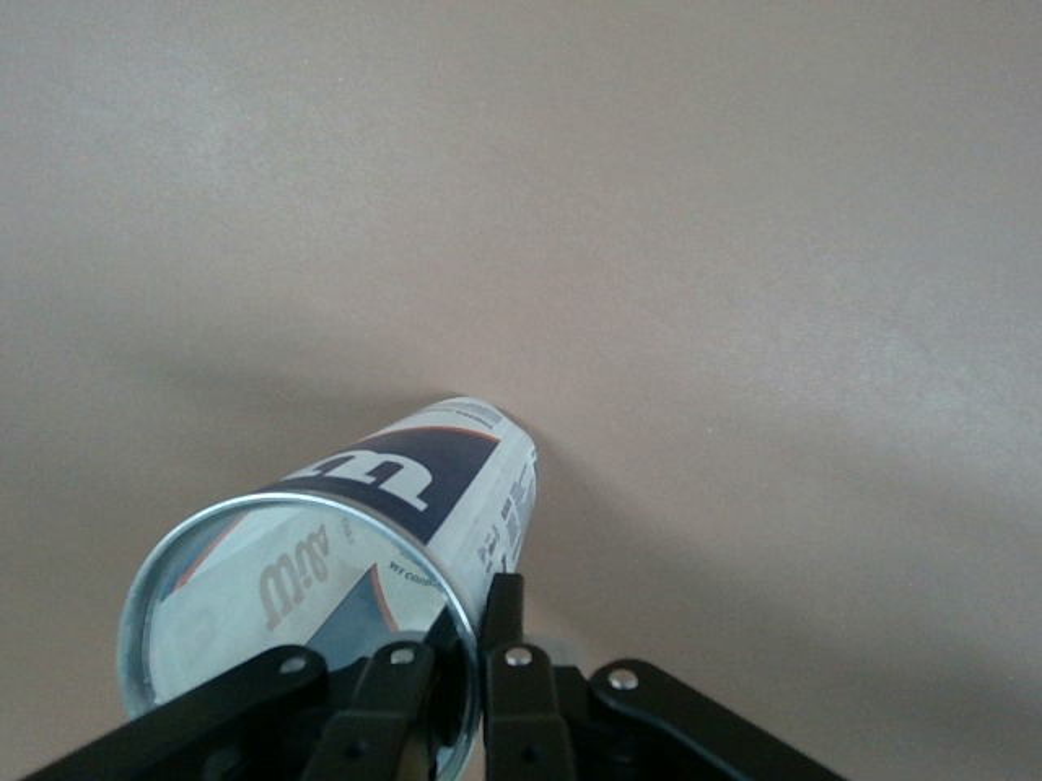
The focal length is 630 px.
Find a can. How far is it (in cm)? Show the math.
Location: (388, 536)
Opposite edges: (172, 530), (485, 593)
Size in the image = √((485 − 172)² + (593 − 530)²) = 319 px
Real size ≈ 6.8 cm
Depth = focal length × real size / size in the image = 630 × 6.8 / 319 = 13.4 cm
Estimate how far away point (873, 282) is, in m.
0.313
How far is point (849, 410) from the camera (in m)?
0.318
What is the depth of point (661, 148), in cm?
31.4
